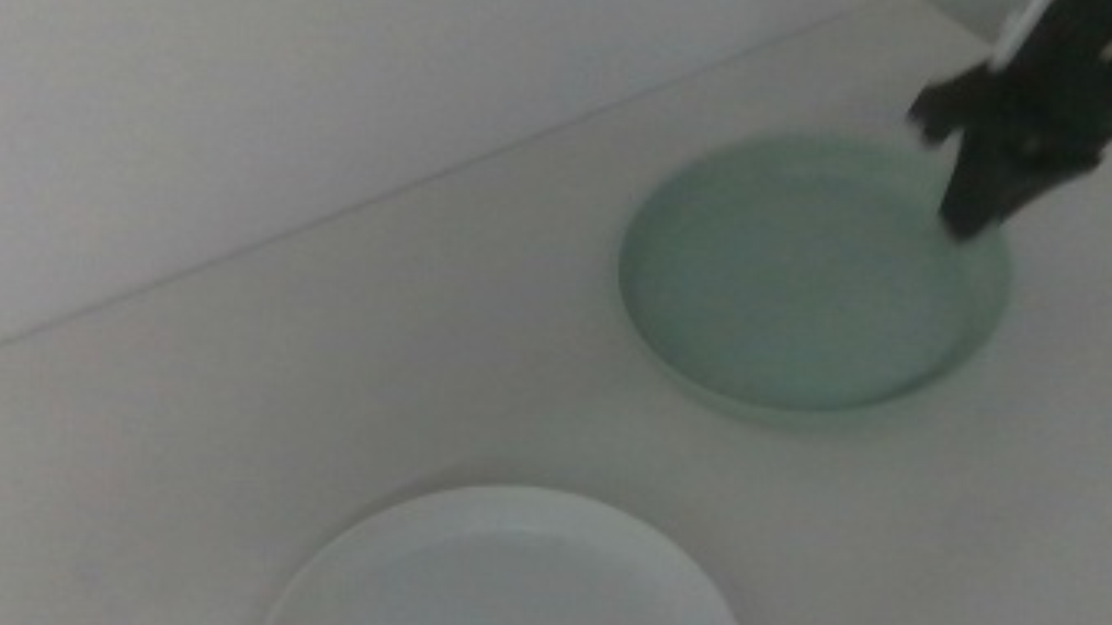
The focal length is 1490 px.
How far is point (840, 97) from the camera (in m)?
0.817
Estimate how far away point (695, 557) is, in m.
0.618
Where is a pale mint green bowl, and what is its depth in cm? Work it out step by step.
Pixel: (807, 294)
Endpoints: (620, 274), (1008, 274)
Apparent span = 1008 − 620 = 388 px
Real span ≈ 18.8 cm
Depth = focal length × real span ÷ apparent span = 1490 × 18.8 ÷ 388 = 72.2 cm
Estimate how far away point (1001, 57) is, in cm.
61.8
